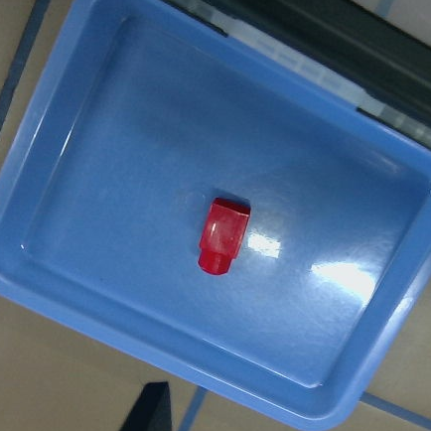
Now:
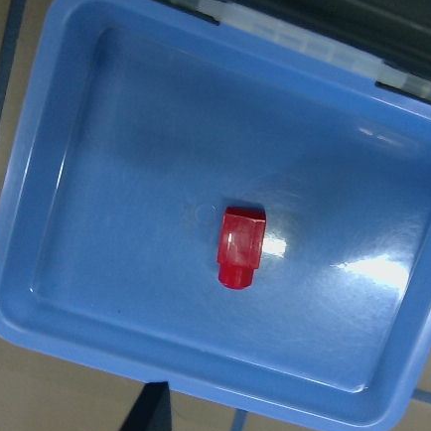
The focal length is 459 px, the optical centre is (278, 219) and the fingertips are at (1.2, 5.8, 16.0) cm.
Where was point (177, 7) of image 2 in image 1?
[192, 16]
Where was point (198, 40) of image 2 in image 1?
[211, 40]
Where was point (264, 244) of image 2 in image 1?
[245, 237]
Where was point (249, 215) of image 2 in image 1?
[235, 208]
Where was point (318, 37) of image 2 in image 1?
[311, 61]
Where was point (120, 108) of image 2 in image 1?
[131, 91]
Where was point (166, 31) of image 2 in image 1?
[183, 27]
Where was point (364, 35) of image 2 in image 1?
[349, 66]
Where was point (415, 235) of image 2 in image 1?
[386, 250]
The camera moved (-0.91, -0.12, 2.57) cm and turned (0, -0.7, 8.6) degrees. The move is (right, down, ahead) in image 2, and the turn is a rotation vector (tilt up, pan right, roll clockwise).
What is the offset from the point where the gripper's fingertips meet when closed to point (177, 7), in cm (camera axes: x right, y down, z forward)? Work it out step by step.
In image 1: (192, 16)
Lens distortion: small
Without the rotation = (192, 16) rotated by (0, 0.7, -8.6) degrees = (168, 31)
Disparity in y = 31 - 7 = 24 px
Pixels from centre = 31 - 219 = -188 px
Depth = (focal length * move down - pixels from centre * move ahead) / disparity = (459 * (-0.12) - (-188) * 2.57) / 24 = (-55.08 - (-483.16)) / 24 = 428.08 / 24 = 17.8 cm
Right of the camera = (x - centre x) * depth / focal length = (177 - 278) * 17.8 / 459 = -3.9 cm
Down from the camera = (y - centre y) * depth / focal length = (7 - 219) * 17.8 / 459 = -8.2 cm
Offset = (right, down, depth) - fingertips = (-3.9, -8.2, 17.8) - (1.2, 5.8, 16.0) = (-5.1, -14.0, 1.8) cm
Is that point where the fingertips would close? no
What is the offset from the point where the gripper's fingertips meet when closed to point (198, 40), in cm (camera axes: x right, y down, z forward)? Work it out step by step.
In image 1: (211, 40)
Lens distortion: small
Without the rotation = (211, 40) rotated by (0, 0.7, -8.6) degrees = (191, 52)
Disparity in y = 52 - 40 = 12 px
Pixels from centre = 52 - 219 = -167 px
Depth = (focal length * move down - pixels from centre * move ahead) / disparity = (459 * (-0.12) - (-167) * 2.57) / 12 = (-55.08 - (-429.19)) / 12 = 374.11 / 12 = 31.2 cm
Right of the camera = (x - centre x) * depth / focal length = (198 - 278) * 31.2 / 459 = -5.4 cm
Down from the camera = (y - centre y) * depth / focal length = (40 - 219) * 31.2 / 459 = -12.2 cm
Offset = (right, down, depth) - fingertips = (-5.4, -12.2, 31.2) - (1.2, 5.8, 16.0) = (-6.6, -18.0, 15.2) cm
Is that point where the fingertips would close? no
